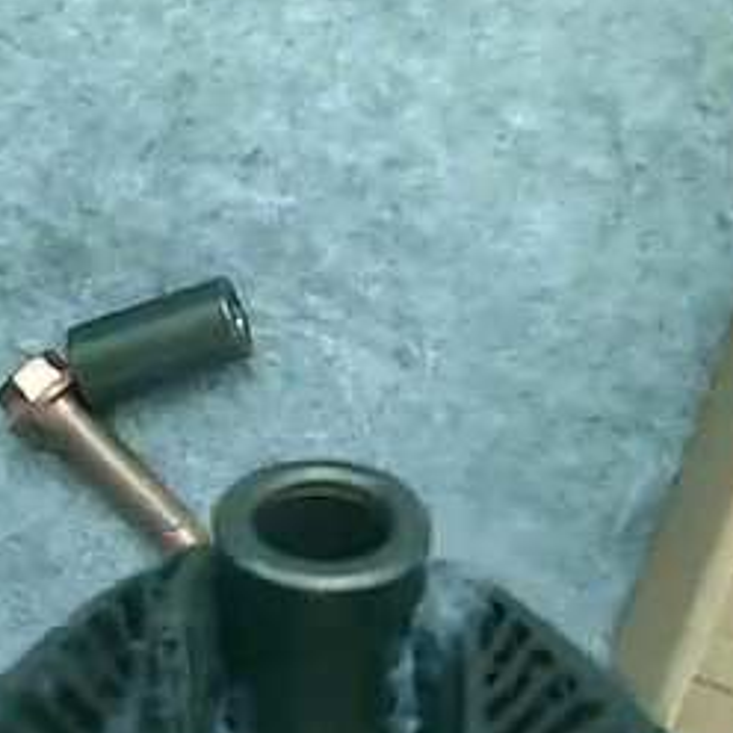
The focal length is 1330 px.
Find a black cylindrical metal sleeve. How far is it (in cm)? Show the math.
Pixel: (190, 329)
Edge pixels: (74, 372), (244, 311)
Size in the image = sqrt((244 - 74)^2 + (372 - 311)^2) = 181 px
Actual size ≈ 3.6 cm
Distance = focal length * actual size / size in the image = 1330 * 3.6 / 181 = 26.5 cm
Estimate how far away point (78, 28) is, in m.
0.278
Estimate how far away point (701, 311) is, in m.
0.278
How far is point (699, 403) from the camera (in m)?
0.278
